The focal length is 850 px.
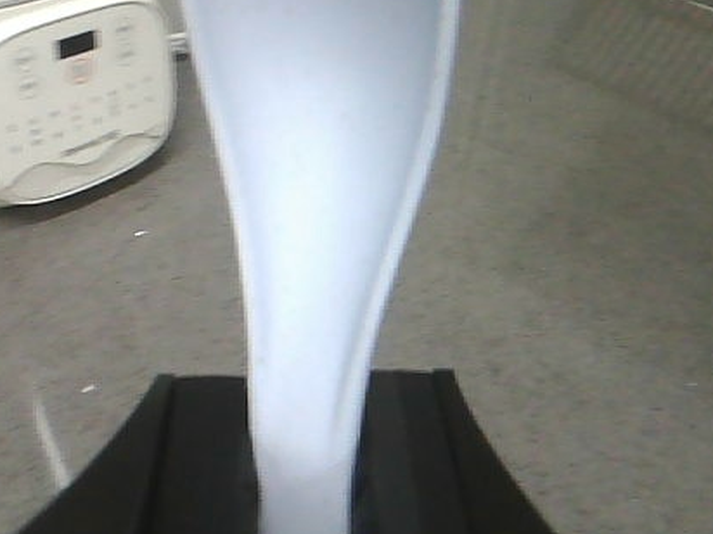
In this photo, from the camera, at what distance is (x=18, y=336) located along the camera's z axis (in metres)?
0.53

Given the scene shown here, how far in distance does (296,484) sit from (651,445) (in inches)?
17.76

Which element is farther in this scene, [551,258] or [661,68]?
[661,68]

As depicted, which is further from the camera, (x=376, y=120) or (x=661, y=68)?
(x=661, y=68)

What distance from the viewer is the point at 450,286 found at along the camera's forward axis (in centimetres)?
59.3

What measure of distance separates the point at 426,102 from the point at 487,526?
4.8 centimetres

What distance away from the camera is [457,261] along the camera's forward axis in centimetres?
61.3

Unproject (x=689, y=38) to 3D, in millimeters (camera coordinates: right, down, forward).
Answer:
(352, -243, 922)

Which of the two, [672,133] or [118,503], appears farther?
[672,133]

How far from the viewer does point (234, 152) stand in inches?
4.14

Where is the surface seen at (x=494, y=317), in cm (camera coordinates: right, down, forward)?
(9.1, 3.3, 57.4)

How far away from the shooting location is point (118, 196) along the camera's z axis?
2.086ft

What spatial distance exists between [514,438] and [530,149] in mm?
311

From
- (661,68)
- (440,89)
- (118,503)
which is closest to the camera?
(118,503)

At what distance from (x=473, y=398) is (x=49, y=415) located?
0.809 ft

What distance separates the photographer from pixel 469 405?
51.7 cm

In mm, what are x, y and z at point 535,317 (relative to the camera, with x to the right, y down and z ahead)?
(118, 33, 578)

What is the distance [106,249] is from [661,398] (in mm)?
373

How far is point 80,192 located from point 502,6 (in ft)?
1.77

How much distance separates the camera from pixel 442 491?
9.1 centimetres

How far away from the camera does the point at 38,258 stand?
578mm

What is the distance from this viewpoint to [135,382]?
0.51m

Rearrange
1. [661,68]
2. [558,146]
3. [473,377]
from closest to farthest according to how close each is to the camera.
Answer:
[473,377]
[558,146]
[661,68]
